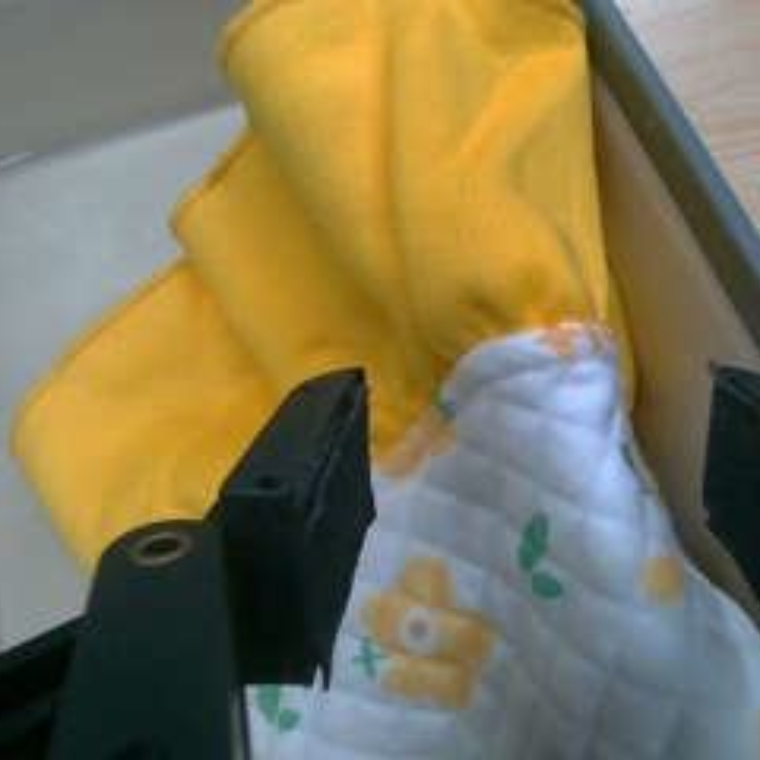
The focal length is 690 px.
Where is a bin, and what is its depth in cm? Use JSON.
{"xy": [14, 121], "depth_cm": 21.7}
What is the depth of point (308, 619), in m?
0.072
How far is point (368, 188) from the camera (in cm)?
11.9
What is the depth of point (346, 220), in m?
0.121
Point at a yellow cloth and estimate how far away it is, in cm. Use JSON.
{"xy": [387, 229], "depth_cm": 11.8}
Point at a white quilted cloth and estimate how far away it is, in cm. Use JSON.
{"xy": [546, 641], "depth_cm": 11.3}
